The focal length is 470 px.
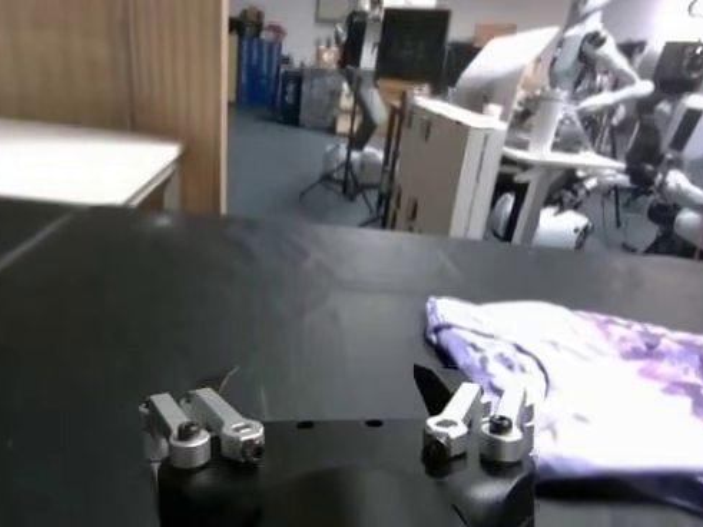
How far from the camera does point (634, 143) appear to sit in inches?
186.54

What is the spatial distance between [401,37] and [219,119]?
140.4cm

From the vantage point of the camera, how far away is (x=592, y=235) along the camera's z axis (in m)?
3.455

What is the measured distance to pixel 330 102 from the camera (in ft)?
20.300

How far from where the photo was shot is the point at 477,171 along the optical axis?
1415 millimetres

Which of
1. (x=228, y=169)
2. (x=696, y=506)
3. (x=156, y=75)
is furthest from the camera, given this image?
(x=228, y=169)

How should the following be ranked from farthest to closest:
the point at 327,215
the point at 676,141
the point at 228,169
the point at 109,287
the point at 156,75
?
1. the point at 228,169
2. the point at 327,215
3. the point at 676,141
4. the point at 156,75
5. the point at 109,287

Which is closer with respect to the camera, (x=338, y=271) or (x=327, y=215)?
(x=338, y=271)

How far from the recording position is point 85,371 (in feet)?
1.151

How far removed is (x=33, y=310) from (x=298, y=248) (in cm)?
31.4

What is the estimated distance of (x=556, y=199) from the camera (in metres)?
2.383

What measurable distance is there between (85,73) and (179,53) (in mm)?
388

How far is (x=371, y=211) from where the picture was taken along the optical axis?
3.434 metres

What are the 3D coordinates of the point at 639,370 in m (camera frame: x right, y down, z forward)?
(0.245, 0.091, 0.422)

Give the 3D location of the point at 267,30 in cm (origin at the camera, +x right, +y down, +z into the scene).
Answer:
(-117.2, -320.5, 639.5)

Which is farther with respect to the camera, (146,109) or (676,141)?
(676,141)

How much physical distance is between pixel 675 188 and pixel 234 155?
368.8cm

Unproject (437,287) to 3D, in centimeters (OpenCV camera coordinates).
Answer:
(10.2, 2.8, 57.7)

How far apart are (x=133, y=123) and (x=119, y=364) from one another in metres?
1.229

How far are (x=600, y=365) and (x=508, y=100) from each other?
7.461 ft

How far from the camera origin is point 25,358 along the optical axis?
1.158 feet

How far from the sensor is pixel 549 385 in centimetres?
38.0

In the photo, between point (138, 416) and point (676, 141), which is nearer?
point (138, 416)
